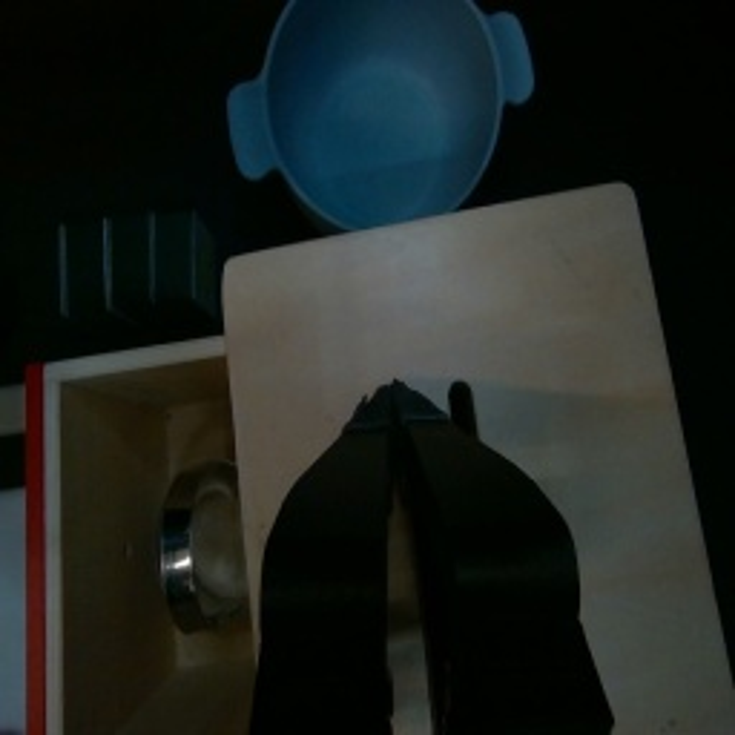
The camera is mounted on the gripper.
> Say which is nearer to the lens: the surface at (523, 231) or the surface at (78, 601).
The surface at (523, 231).
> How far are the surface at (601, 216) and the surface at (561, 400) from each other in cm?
4 cm.
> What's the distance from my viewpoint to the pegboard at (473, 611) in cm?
Pegboard not found.
